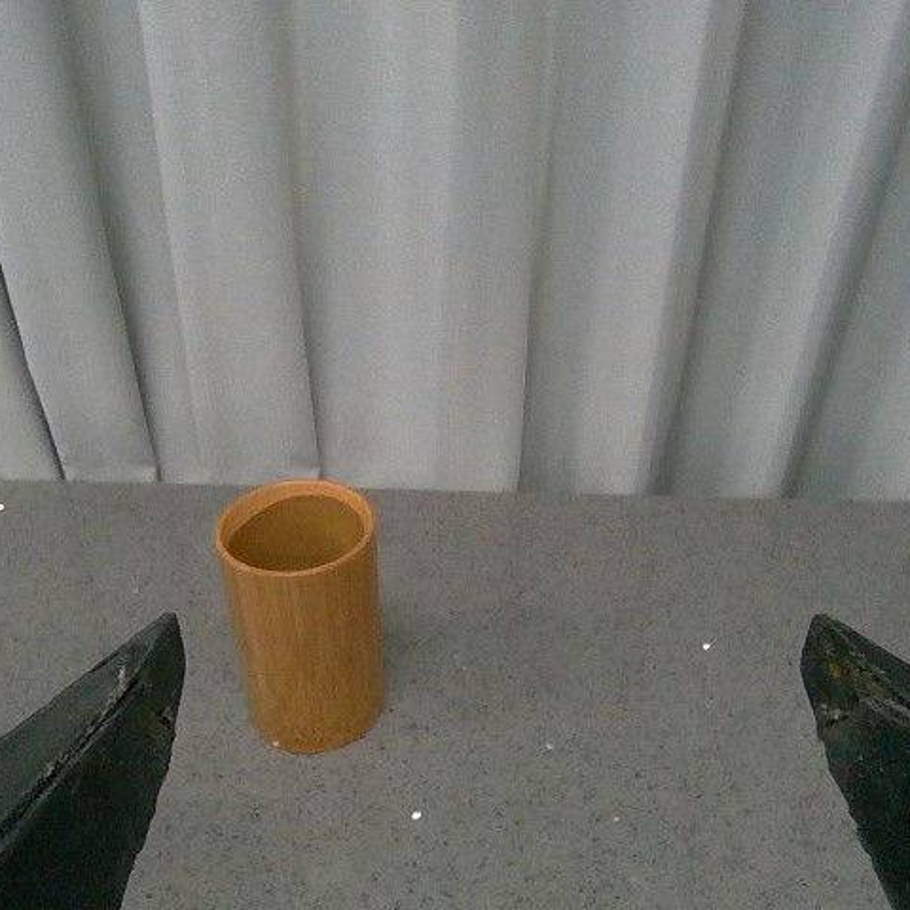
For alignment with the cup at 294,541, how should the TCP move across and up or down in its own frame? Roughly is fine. Left 8 centimeters / down 18 centimeters.
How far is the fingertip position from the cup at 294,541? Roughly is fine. Roughly 34 centimeters.
